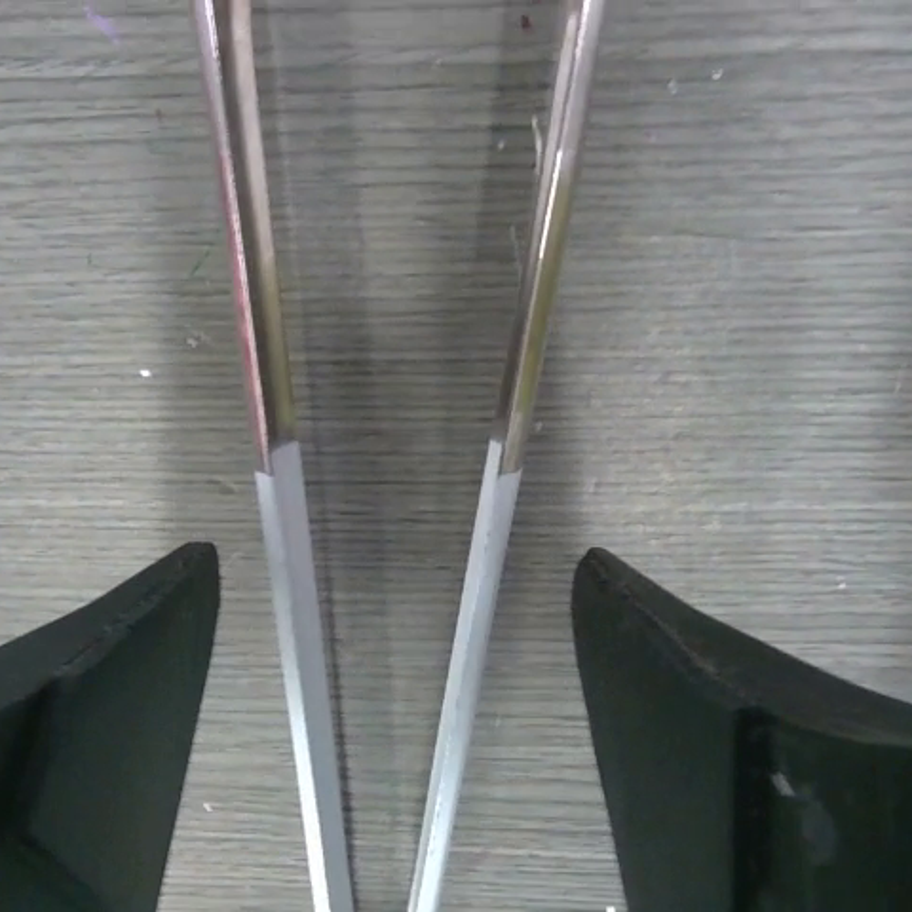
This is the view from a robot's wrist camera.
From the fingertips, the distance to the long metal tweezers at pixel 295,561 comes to 0.032m.
